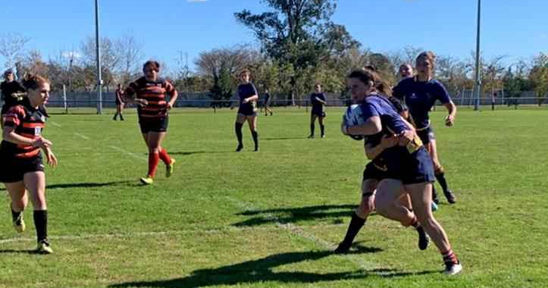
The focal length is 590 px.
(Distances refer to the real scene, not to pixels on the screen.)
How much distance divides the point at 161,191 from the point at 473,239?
4.76 meters

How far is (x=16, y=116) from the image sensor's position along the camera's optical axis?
18.1 feet

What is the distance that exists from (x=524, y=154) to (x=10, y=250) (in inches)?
469

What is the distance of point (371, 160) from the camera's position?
5.48 meters

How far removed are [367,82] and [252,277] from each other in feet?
6.19

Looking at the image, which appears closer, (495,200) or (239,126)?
(495,200)

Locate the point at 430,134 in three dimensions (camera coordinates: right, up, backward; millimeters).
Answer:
(2034, 124, -7654)

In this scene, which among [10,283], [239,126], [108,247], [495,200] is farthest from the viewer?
[239,126]

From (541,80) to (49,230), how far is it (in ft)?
242

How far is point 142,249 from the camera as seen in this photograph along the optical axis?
18.8 feet

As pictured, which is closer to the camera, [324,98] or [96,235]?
[96,235]

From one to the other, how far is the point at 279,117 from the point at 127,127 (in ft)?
46.0

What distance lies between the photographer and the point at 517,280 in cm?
478

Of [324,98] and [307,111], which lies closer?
[324,98]

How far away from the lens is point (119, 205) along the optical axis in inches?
307

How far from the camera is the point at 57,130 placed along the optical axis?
22879 millimetres

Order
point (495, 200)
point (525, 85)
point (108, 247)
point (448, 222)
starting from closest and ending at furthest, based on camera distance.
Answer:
point (108, 247) < point (448, 222) < point (495, 200) < point (525, 85)

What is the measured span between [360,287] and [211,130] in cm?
1897

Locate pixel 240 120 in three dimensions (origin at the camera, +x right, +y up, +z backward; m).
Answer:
(-0.86, 0.61, -15.04)

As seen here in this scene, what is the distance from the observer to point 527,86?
7657 centimetres

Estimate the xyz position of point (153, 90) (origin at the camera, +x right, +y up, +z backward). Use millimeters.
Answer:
(-2013, 893, -9754)

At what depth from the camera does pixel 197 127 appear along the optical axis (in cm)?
2547

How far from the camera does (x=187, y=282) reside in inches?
188
